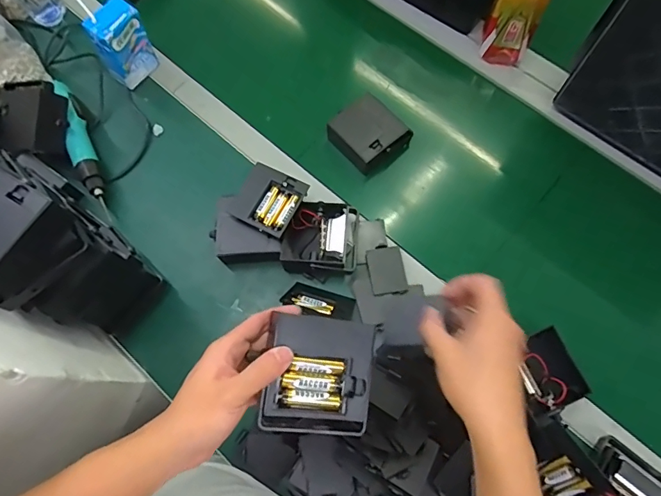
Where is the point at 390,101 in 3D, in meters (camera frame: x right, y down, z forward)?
(0.095, -0.232, 0.706)

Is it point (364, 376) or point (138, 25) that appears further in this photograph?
point (138, 25)

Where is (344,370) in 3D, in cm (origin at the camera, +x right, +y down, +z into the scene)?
(1.1, 10.2, 37.1)

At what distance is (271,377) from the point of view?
344mm

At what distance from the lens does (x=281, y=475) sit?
0.507m

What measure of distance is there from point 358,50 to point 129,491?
782 millimetres

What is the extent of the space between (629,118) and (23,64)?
86.3 centimetres

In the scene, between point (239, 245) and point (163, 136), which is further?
point (163, 136)

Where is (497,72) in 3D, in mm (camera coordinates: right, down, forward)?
(269, -284, 721)

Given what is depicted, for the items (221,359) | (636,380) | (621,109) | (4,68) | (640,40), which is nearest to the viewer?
(221,359)

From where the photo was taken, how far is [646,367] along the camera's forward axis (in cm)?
86.3

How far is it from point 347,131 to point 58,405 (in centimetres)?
46.9

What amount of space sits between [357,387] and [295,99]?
0.624 metres

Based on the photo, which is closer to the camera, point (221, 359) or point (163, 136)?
point (221, 359)

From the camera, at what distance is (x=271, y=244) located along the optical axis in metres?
0.571

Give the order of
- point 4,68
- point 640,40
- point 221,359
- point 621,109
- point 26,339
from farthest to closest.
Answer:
point 4,68 → point 621,109 → point 640,40 → point 26,339 → point 221,359

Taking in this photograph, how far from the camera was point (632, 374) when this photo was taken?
2.915ft

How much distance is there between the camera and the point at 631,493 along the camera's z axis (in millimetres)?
482

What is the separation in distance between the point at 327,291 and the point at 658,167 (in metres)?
0.474

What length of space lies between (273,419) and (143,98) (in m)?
0.547

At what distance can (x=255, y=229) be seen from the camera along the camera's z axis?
1.880 feet

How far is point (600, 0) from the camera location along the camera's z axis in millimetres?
578

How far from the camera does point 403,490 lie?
48.0 cm
